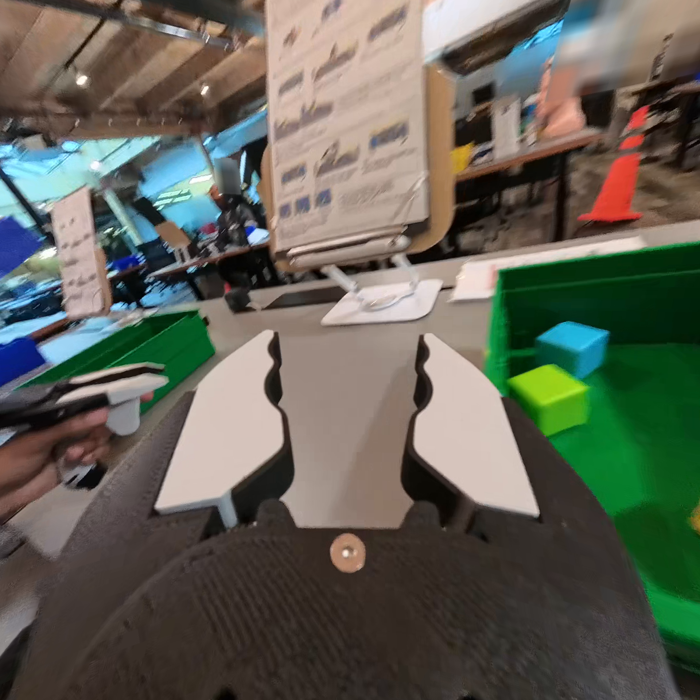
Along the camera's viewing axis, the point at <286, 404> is 0.417m out.
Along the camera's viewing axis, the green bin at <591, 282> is 0.303m out.
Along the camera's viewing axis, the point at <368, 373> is 0.422m out.
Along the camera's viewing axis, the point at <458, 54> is 4.923m out.
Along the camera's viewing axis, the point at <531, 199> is 3.609m out.
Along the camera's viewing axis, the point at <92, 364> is 0.608m out.
